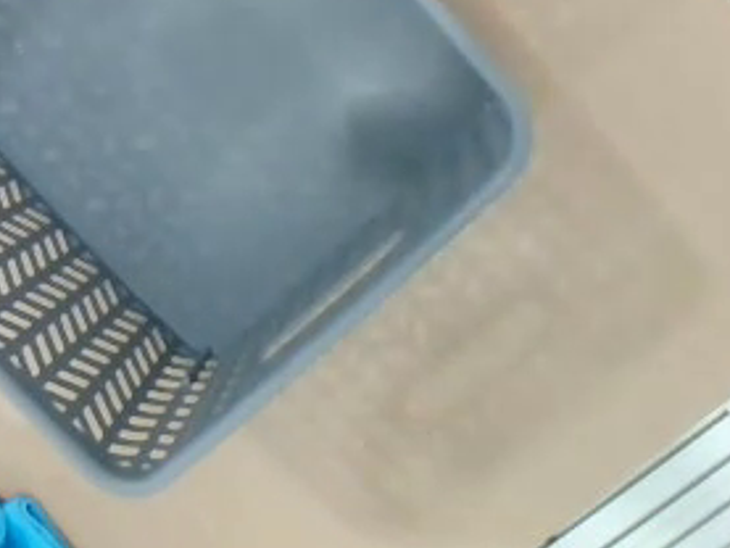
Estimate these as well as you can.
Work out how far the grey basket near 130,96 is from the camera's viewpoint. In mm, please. approx. 453 mm
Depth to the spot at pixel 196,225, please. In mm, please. approx. 466 mm
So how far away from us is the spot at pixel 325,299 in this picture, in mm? approx. 405 mm
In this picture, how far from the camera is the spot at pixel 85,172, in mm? approx. 465 mm
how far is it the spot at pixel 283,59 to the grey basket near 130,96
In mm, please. approx. 78 mm
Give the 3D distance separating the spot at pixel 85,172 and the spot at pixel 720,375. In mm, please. approx. 332 mm
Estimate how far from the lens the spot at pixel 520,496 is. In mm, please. approx. 486 mm
